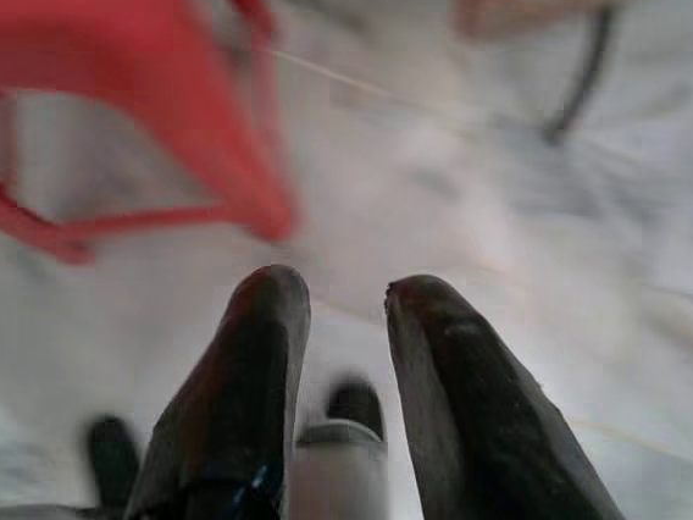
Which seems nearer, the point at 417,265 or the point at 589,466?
the point at 589,466

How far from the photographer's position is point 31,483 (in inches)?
25.05

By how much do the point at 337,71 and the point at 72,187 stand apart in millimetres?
450

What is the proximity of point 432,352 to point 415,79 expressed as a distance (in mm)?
732

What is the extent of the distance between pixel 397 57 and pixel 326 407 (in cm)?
51.9

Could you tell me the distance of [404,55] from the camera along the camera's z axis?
750mm

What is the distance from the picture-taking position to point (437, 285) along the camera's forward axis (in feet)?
0.297

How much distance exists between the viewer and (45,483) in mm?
634

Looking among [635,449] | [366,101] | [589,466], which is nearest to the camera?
[589,466]

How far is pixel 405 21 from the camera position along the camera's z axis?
76.4 cm

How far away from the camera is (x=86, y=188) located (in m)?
0.752

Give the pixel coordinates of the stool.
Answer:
(96, 46)

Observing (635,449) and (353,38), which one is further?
(353,38)

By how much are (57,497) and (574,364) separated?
690 mm

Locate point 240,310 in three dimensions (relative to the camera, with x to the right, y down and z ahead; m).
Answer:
(-0.017, 0.008, 0.076)

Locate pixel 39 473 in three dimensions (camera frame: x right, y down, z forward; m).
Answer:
(-0.411, 0.285, 0.638)

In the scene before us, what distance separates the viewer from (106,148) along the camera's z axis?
762 mm

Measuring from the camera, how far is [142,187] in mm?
748
